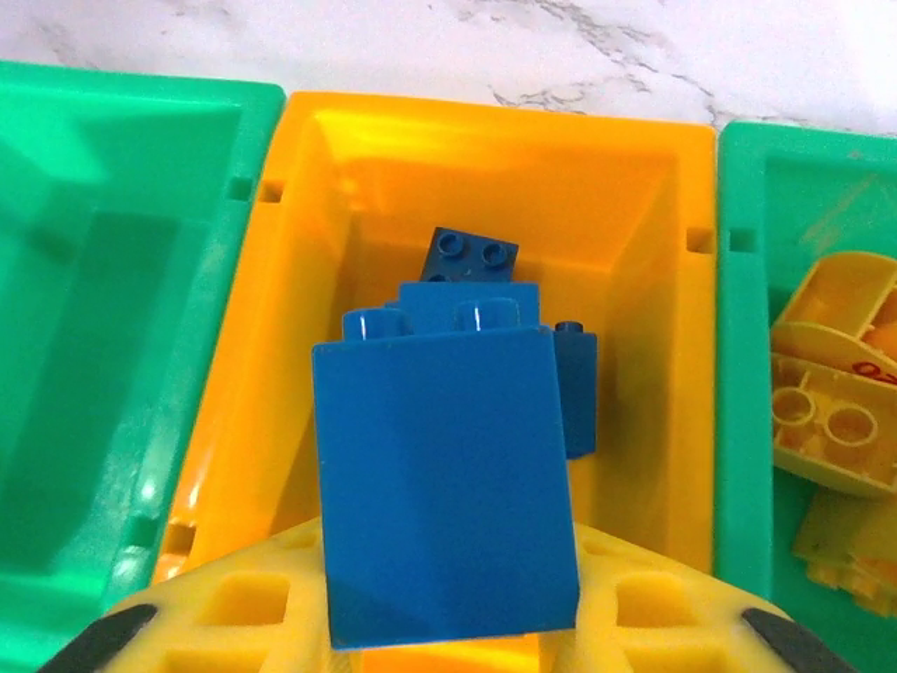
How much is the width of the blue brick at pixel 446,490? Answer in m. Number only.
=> 0.032
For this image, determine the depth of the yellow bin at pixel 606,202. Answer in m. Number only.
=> 0.170
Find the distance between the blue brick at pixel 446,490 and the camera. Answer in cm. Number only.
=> 7.1
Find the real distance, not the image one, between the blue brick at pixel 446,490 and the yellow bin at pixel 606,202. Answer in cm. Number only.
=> 12.7
